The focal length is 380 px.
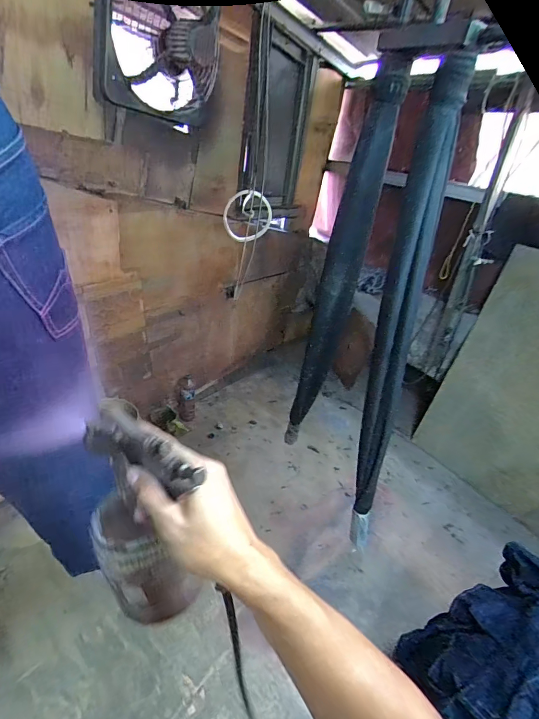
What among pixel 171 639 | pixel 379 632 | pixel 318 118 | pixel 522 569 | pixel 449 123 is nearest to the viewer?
pixel 449 123

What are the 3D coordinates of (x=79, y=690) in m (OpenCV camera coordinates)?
(-0.608, 1.061, 1.233)

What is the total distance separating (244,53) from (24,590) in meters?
2.453

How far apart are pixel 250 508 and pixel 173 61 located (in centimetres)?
206.4

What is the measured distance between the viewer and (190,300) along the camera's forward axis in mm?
2338

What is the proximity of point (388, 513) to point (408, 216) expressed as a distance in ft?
4.939

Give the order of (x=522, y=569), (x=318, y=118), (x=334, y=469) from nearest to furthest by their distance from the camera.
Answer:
(x=522, y=569)
(x=334, y=469)
(x=318, y=118)

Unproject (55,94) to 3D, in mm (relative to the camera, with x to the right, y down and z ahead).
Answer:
(-748, -926, 1344)

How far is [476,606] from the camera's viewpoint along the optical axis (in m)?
1.057

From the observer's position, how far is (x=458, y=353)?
2.323 meters

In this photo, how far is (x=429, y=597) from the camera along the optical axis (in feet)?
5.284

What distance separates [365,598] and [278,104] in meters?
2.413

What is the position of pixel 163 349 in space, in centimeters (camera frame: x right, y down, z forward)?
(-67.0, -6.5, 242.5)

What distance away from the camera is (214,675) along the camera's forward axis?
1.292 m

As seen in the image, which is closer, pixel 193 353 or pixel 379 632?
pixel 379 632

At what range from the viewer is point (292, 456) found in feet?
7.745

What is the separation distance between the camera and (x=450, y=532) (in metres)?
1.852

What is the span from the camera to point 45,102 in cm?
133.2

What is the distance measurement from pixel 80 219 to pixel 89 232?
0.198 feet

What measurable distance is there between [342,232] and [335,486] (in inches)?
55.56

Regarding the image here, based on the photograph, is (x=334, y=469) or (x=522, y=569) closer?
(x=522, y=569)

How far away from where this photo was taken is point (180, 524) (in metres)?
0.300

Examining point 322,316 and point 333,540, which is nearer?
point 322,316
